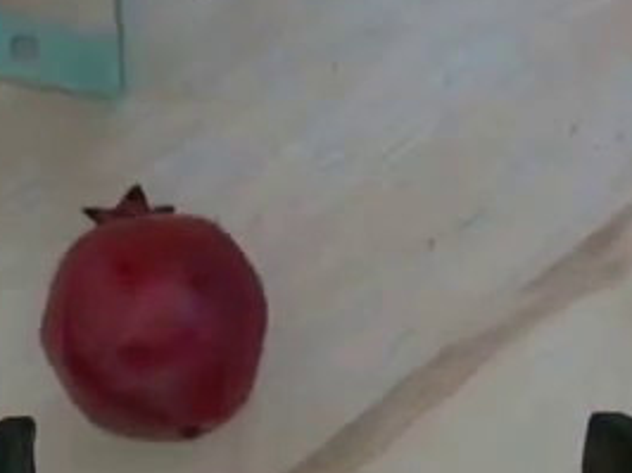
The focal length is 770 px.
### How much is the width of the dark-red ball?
approx. 4.6 cm

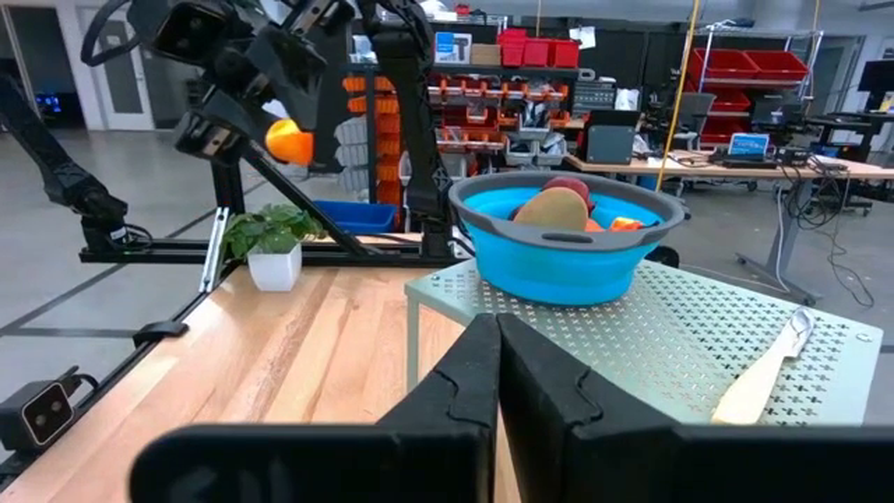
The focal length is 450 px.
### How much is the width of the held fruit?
approx. 3.5 cm

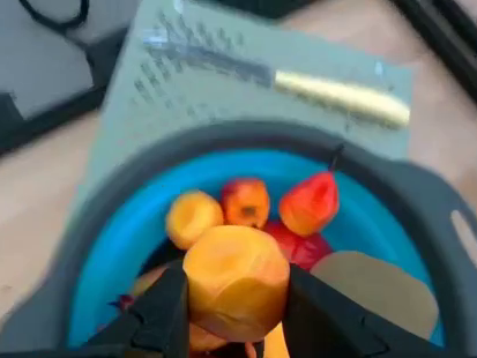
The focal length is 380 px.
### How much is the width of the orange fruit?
approx. 2.5 cm

